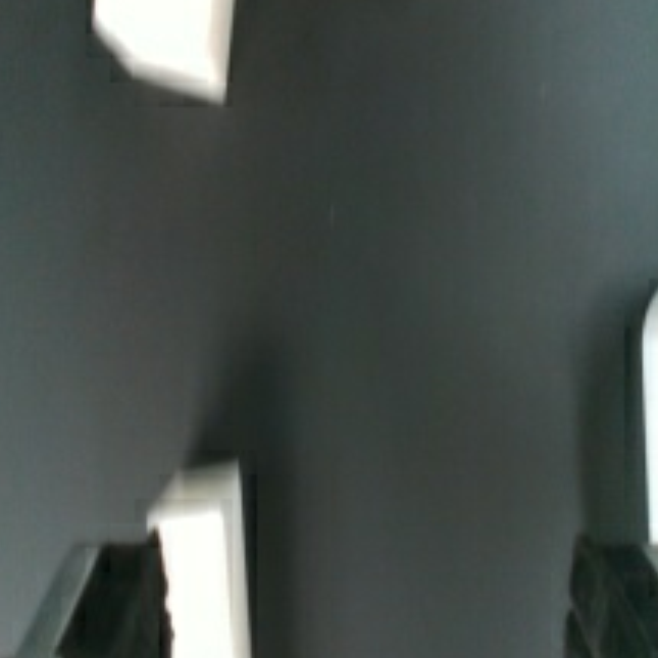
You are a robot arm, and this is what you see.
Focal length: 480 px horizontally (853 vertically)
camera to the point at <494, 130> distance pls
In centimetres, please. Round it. 16
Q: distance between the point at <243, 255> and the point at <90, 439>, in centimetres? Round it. 6
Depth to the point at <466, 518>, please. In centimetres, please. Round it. 17
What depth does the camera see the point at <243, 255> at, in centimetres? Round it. 16
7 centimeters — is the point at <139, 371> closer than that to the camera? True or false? False.
